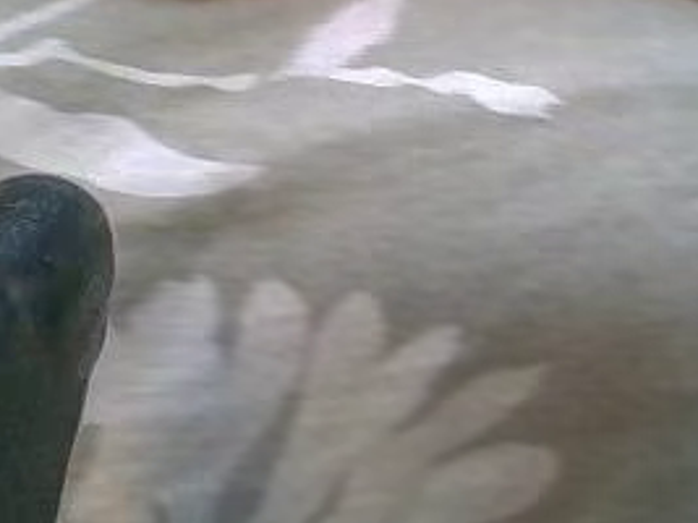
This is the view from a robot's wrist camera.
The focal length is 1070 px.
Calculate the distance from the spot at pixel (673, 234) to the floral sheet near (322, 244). around 2.1 inches
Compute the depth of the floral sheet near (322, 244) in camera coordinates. around 5.9 inches
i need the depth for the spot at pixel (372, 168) around 6.0 inches
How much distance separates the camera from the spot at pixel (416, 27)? around 6.2 inches
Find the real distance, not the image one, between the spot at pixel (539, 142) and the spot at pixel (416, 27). around 1.0 inches
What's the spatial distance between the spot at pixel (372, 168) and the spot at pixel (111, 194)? around 1.4 inches
